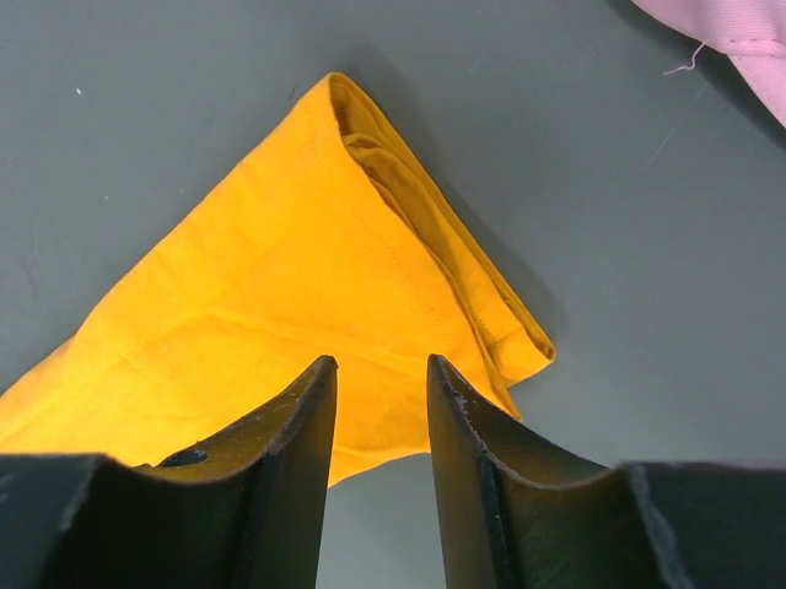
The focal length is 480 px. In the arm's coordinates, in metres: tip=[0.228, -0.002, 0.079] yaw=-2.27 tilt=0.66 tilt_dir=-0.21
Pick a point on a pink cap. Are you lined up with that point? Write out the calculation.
Pink cap: pixel (746, 30)
Where the gripper would land if lowered vertically: (430, 307)
Error right in the image ≈ 0.089 m
Error up in the image ≈ 0.095 m
Image right, in the arm's axes = (cos(yaw), sin(yaw)) = (cos(-2.27), sin(-2.27)) = (-0.644, -0.765)
Image up, in the arm's axes = (-sin(yaw), cos(yaw)) = (0.765, -0.644)
Move = error right × image right + error up × image up = 0.089 × (-0.644, -0.765) + 0.095 × (0.765, -0.644) = (0.015, -0.129) m
Target = tip + move = (0.228, -0.002) + (0.015, -0.129) = (0.243, -0.131) m
Distance to move = √(0.015² + (-0.129)²) = 0.130 m
Lined up (within 0.02 m)? 0.130 ≥ 0.02, so no
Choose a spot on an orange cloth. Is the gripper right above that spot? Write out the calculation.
Orange cloth: pixel (328, 248)
Where the gripper would land if lowered vertically: (430, 307)
Error right in the image ≈ -0.047 m
Error up in the image ≈ 0.022 m
Image right, in the arm's axes = (cos(yaw), sin(yaw)) = (cos(-2.27), sin(-2.27)) = (-0.644, -0.765)
Image up, in the arm's axes = (-sin(yaw), cos(yaw)) = (0.765, -0.644)
Move = error right × image right + error up × image up = -0.047 × (-0.644, -0.765) + 0.022 × (0.765, -0.644) = (0.047, 0.022) m
Target = tip + move = (0.228, -0.002) + (0.047, 0.022) = (0.275, 0.020) m
Distance to move = √(0.047² + 0.022²) = 0.052 m
Lined up (within 0.02 m)? 0.052 ≥ 0.02, so no
